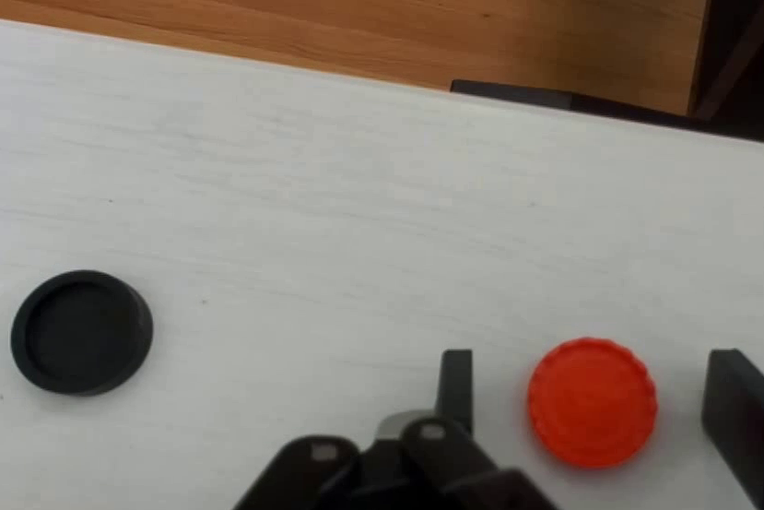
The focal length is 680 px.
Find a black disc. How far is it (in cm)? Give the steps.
Location: (81, 335)
Endpoints: (22, 305), (140, 364)
Size in the image = √((140 − 22)² + (364 − 305)²) = 132 px
Actual size ≈ 3.3 cm
Distance from the camera = focal length × actual size ÷ size in the image = 680 × 3.3 ÷ 132 = 17.0 cm
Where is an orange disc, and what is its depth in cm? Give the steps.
Location: (593, 390)
Endpoints: (592, 338), (592, 468)
Size in the image = 468 − 338 = 130 px
Actual size ≈ 3.2 cm
Distance from the camera = focal length × actual size ÷ size in the image = 680 × 3.2 ÷ 130 = 16.7 cm
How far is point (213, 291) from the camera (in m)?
0.177
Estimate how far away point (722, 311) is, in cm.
17.8
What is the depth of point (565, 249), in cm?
18.2
